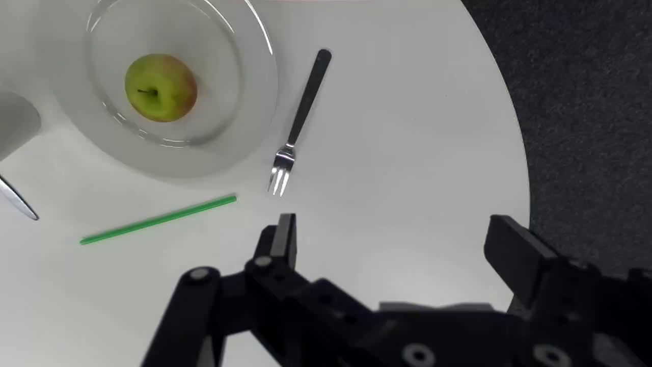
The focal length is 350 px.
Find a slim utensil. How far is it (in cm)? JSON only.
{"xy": [286, 156], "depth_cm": 45.0}
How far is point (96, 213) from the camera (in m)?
0.501
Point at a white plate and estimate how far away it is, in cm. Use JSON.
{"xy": [96, 34], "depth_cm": 37.7}
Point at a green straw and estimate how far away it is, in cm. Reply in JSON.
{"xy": [220, 202], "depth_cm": 48.7}
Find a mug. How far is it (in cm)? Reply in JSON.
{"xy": [19, 113], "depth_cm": 40.5}
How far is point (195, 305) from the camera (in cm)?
9.4
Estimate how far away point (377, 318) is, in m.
0.083
